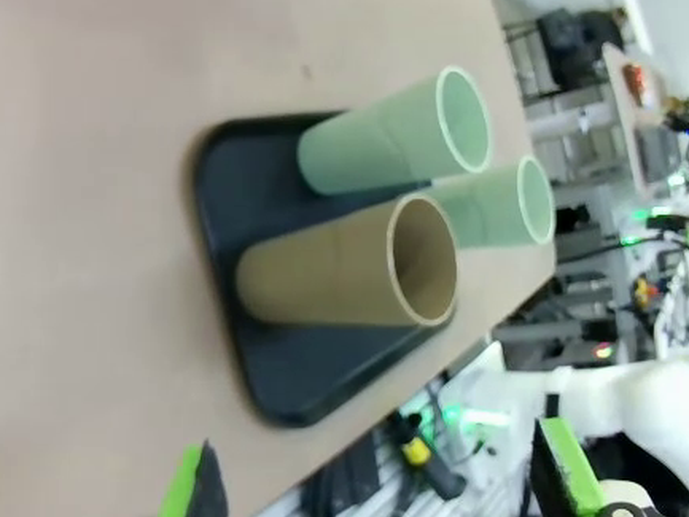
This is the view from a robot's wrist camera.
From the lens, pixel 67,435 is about 33.4 cm away.
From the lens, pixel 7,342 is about 31.2 cm away.
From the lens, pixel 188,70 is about 44.4 cm away.
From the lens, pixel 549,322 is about 248.9 cm away.
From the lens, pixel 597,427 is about 83.7 cm away.
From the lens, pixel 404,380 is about 61.4 cm away.
